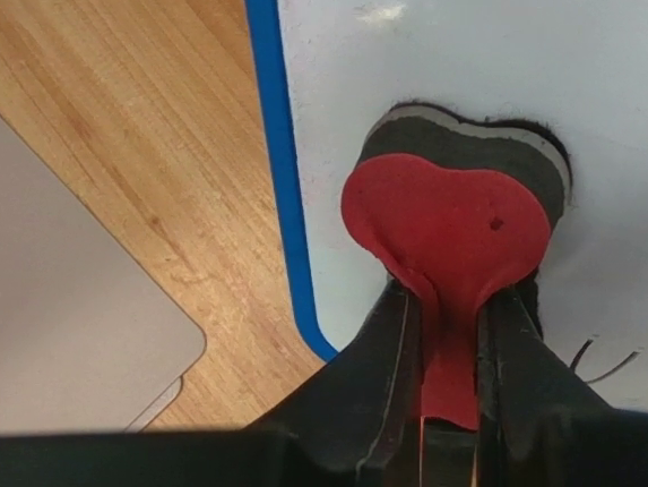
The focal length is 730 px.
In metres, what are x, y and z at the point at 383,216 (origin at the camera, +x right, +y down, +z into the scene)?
(0.011, -0.005, 0.125)

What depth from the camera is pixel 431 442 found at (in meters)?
0.176

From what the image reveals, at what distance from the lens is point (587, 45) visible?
4.71 inches

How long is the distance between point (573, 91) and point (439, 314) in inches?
1.87

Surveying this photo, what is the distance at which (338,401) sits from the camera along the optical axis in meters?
0.087

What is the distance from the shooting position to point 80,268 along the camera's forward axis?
0.751 ft

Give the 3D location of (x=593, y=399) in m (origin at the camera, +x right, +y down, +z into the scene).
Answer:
(0.032, 0.018, 0.082)

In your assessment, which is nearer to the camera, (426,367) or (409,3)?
(409,3)

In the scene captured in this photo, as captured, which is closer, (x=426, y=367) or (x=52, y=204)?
(x=426, y=367)

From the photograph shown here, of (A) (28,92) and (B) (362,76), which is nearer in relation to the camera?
(B) (362,76)

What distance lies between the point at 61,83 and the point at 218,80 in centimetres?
4.8

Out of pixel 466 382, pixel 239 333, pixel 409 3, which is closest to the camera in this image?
pixel 409 3

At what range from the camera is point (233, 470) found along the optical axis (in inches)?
1.57

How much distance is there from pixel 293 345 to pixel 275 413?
5.13 inches

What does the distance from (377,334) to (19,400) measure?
0.154 metres

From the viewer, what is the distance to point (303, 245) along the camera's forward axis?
0.163 meters

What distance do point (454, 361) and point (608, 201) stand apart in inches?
1.73

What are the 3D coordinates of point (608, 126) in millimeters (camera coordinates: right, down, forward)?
(53, -22, 128)

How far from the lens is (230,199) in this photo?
0.223 metres

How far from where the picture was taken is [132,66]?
0.230 m

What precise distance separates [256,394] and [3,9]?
141 mm

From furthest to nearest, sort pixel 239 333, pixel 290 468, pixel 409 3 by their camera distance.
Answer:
pixel 239 333
pixel 409 3
pixel 290 468

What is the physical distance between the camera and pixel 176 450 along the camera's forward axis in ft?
0.120
